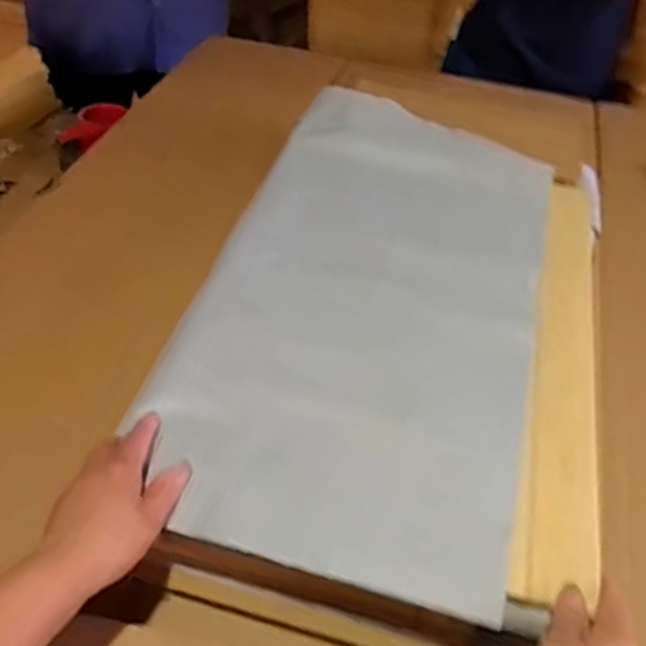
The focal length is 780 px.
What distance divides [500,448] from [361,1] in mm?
1640

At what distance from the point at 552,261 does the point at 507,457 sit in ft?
0.817

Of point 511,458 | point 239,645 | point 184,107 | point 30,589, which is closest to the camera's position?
point 30,589

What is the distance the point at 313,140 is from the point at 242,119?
1.396 ft

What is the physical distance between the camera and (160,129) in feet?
3.822

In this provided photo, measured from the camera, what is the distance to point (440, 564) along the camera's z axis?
0.559 meters

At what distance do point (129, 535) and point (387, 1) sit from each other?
177.2 centimetres

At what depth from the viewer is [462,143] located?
893 millimetres

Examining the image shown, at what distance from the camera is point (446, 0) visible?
194.2 cm

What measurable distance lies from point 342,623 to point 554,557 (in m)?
0.156

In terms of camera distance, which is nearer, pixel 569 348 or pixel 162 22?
pixel 569 348

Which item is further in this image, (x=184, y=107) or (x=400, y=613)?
(x=184, y=107)

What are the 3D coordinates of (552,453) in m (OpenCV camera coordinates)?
(0.178, 0.101, 0.626)

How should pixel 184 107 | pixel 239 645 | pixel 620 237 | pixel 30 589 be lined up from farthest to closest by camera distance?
1. pixel 184 107
2. pixel 620 237
3. pixel 239 645
4. pixel 30 589

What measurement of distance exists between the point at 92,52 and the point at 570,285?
106.8 centimetres

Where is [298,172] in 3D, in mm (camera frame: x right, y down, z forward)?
(-26, -155, 797)

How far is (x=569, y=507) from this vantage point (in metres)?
0.590

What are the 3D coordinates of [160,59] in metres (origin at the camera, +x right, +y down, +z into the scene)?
(-0.327, -0.531, 1.536)

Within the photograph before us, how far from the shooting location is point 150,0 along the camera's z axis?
1445 millimetres

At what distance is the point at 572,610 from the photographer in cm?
51.6

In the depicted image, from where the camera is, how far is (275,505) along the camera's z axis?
0.585m

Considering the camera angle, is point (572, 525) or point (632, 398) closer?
point (572, 525)

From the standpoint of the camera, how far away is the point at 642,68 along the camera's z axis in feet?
6.302
